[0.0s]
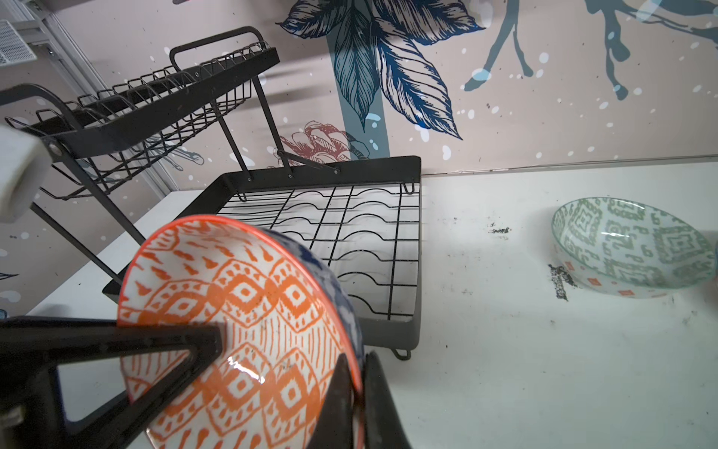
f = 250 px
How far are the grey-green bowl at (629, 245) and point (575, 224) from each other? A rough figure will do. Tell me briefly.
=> Approximately 5 centimeters.
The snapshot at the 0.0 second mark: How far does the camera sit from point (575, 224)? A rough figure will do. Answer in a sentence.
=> The depth is 31 centimeters.
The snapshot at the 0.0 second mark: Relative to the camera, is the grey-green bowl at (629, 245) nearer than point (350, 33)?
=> Yep
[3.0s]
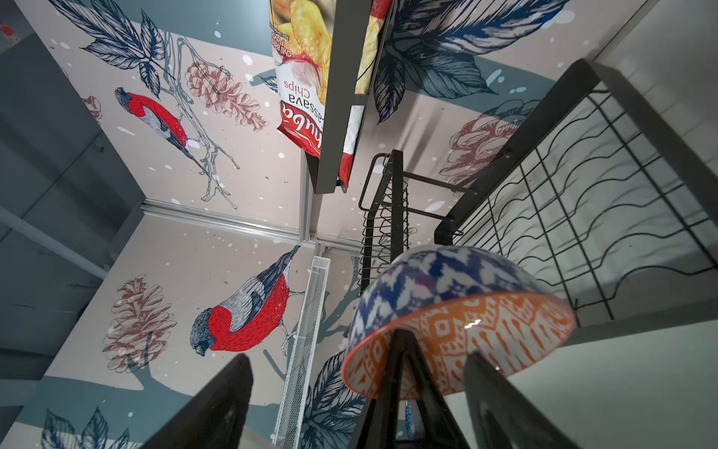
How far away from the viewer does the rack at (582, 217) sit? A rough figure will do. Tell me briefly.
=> About 32 centimeters from the camera.
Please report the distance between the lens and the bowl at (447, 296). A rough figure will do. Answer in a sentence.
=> The bowl at (447, 296) sits about 10 centimeters away.
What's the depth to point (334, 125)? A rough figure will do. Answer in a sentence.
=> The depth is 35 centimeters.
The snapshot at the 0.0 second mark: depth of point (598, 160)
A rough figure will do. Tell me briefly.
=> 45 centimeters or so.
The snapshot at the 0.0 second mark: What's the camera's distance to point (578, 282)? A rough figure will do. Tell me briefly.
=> About 29 centimeters from the camera.
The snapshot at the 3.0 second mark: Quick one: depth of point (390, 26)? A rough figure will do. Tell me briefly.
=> Roughly 40 centimeters.
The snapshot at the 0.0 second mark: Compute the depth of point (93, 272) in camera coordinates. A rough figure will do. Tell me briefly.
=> 49 centimeters or so.
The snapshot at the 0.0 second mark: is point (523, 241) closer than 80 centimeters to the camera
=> Yep
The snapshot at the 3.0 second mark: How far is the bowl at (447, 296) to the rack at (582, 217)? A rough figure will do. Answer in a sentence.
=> That's roughly 34 centimeters.
